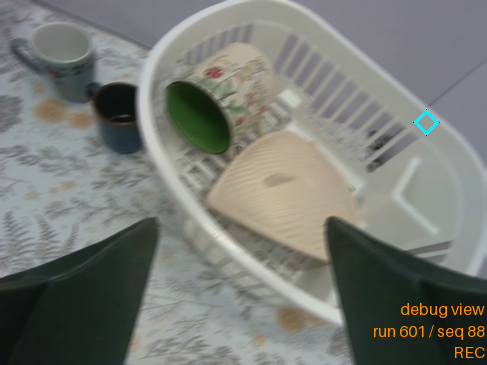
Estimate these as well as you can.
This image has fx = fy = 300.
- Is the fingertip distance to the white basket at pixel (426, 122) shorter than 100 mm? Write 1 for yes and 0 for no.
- 0
